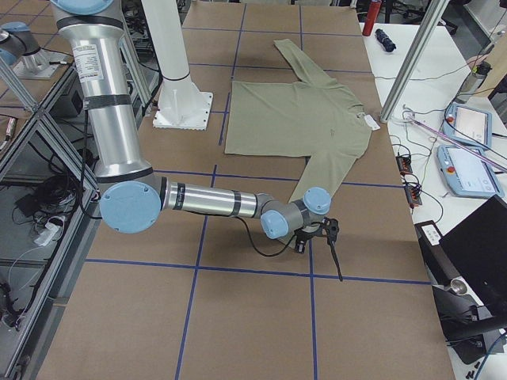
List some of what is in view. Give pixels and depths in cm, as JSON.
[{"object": "red cylinder bottle", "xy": [373, 12], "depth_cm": 197.9}, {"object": "grey water bottle", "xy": [479, 72], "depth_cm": 154.7}, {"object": "red electronics board", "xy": [403, 162], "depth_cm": 137.8}, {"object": "aluminium frame post", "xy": [434, 14], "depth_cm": 102.3}, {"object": "white paper clothing tag", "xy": [370, 120], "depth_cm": 144.5}, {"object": "black laptop computer", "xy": [473, 248], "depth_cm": 88.3}]
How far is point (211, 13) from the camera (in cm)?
207.2
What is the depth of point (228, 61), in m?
1.74
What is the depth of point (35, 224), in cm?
188.8
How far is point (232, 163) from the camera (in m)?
1.29
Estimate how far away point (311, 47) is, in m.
1.84
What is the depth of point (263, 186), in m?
1.22
